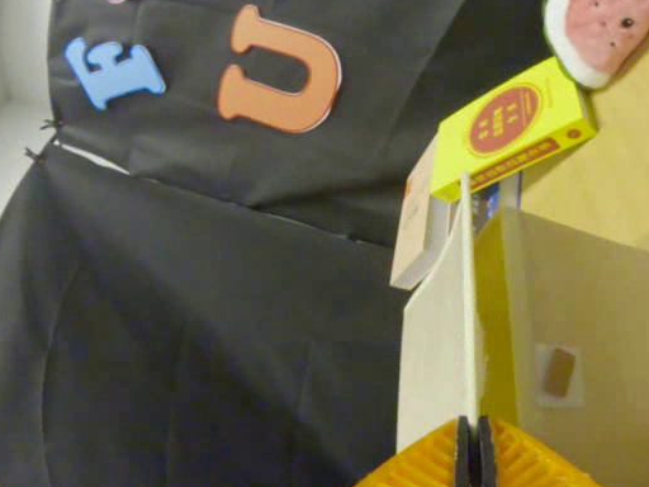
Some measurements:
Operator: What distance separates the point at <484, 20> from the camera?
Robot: 60.8 cm
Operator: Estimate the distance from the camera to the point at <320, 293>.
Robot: 112.7 cm
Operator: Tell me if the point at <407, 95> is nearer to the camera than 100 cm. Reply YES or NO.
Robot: YES
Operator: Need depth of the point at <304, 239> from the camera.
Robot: 118.4 cm
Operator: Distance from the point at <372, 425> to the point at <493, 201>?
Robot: 76.9 cm
